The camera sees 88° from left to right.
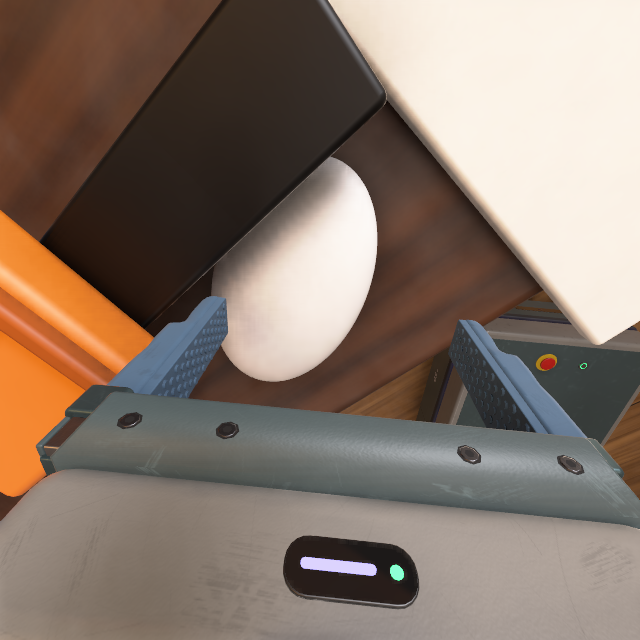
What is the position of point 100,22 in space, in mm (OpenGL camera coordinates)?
(-103, 140, -156)

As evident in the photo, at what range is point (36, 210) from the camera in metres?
0.197

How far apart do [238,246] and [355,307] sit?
72mm

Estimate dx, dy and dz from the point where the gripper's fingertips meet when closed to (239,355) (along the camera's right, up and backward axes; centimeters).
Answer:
(-5.9, -1.9, -3.9)

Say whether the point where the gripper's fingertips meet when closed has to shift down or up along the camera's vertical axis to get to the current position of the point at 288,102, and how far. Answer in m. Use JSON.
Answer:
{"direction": "up", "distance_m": 0.083}

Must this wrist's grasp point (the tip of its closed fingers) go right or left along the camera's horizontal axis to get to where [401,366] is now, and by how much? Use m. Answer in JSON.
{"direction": "right", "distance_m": 0.049}

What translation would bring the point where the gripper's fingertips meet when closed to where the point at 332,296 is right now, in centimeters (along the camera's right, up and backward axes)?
(-0.3, 1.6, -1.4)

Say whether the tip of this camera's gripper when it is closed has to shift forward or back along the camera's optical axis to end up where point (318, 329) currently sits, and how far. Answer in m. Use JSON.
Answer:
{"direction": "forward", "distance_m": 0.022}

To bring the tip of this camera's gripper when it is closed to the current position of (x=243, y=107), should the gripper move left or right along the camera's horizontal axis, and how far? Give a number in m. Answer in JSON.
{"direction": "left", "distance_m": 0.038}

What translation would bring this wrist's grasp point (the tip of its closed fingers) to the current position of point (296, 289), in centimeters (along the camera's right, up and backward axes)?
(-2.2, 1.9, -1.2)

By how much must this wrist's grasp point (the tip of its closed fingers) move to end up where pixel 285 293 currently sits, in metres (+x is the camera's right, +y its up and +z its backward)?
(-0.028, 0.017, -0.014)

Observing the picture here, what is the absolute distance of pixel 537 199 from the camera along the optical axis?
16.6 cm

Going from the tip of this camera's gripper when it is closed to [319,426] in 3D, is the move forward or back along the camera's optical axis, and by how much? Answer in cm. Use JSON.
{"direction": "back", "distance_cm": 9.1}

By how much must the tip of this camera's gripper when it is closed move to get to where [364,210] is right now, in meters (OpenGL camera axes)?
(0.013, 0.058, -0.004)

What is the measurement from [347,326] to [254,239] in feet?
0.229

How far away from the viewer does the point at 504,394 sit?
11.2cm

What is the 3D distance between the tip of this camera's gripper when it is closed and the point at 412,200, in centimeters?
8.5

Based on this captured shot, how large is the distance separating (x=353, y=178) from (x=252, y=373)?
12.8 cm

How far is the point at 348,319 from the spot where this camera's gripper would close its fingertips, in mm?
24

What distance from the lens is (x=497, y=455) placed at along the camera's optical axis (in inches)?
2.71
